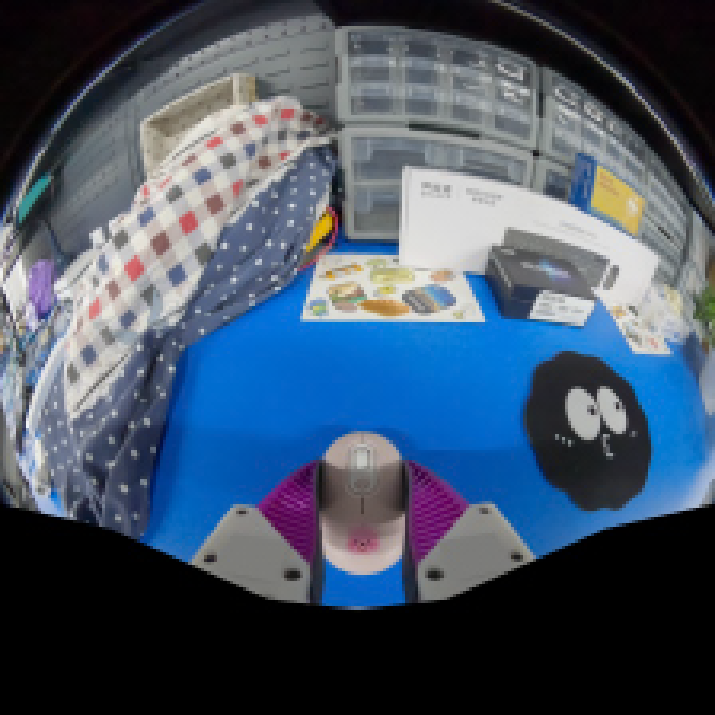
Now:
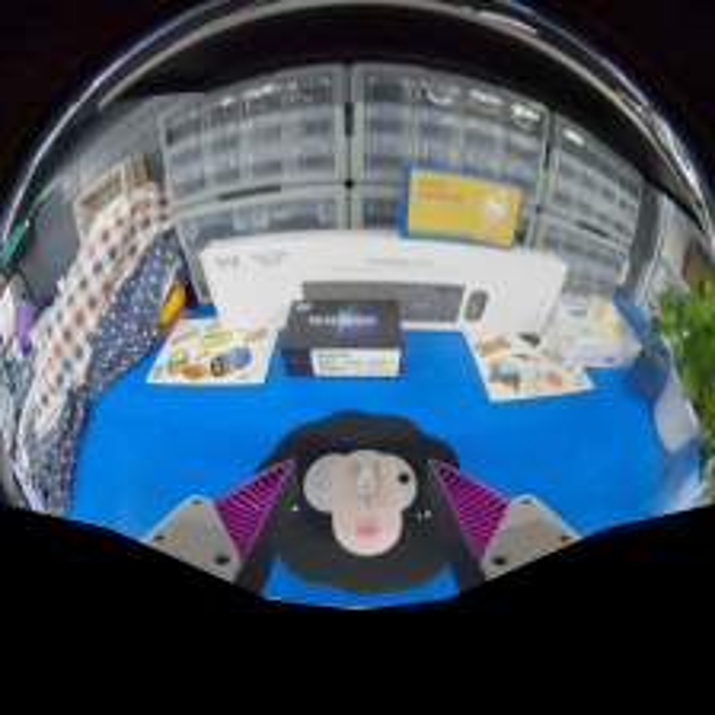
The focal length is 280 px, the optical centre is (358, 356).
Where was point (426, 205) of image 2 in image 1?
[601, 192]
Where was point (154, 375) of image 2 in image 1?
[312, 310]
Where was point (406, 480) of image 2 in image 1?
[618, 408]
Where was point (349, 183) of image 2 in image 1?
[536, 153]
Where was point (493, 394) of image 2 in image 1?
[632, 348]
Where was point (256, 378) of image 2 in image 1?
[474, 317]
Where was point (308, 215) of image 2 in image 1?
[499, 168]
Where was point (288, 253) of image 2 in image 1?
[503, 197]
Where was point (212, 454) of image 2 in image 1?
[466, 402]
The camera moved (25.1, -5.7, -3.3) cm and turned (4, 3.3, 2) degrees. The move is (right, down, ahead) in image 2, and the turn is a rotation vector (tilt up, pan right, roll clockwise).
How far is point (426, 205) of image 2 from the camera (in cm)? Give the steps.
In image 1: (601, 192)
Lens distortion: too large to triangulate
Estimated depth ≈ 28.3 cm
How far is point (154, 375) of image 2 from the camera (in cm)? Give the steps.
In image 1: (312, 310)
Lens distortion: too large to triangulate
Estimated depth ≈ 35.4 cm
